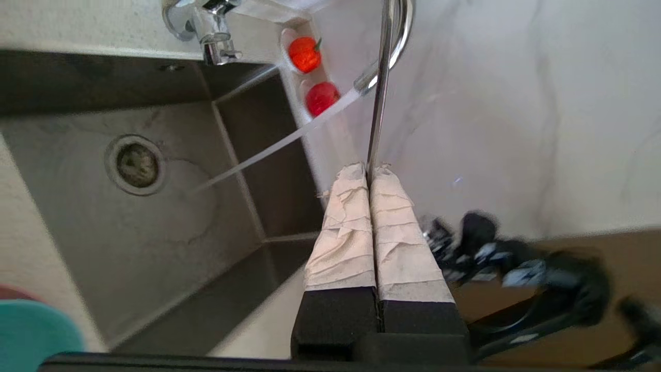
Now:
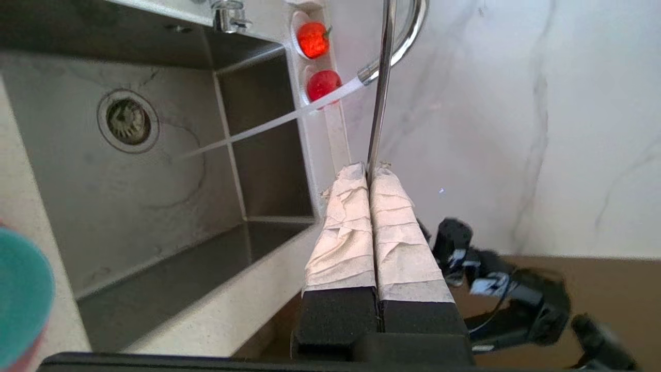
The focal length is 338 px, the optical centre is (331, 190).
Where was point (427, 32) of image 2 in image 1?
[418, 29]
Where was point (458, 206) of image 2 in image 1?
[480, 196]
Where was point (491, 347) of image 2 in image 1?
[534, 335]
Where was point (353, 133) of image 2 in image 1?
[359, 140]
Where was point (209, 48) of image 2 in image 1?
[204, 80]
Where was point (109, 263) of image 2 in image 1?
[138, 307]
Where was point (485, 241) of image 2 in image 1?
[511, 228]
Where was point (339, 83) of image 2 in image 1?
[337, 95]
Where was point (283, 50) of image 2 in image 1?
[276, 70]
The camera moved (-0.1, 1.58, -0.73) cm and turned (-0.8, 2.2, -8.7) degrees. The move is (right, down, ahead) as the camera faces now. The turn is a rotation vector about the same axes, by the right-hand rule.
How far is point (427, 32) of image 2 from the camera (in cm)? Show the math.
In image 1: (418, 29)
Lens distortion: small
With the camera's turn undone = (418, 29) rotated by (0.8, -2.2, 8.7) degrees = (428, 39)
Shift in y = 39 - 32 = 7 px, too small to triangulate
Estimated depth ≈ 73.6 cm
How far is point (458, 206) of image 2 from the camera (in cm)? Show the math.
In image 1: (480, 196)
Lens distortion: small
With the camera's turn undone = (480, 196) rotated by (0.8, -2.2, 8.7) degrees = (463, 212)
Shift in y = 212 - 206 = 6 px, too small to triangulate
Estimated depth ≈ 78.0 cm
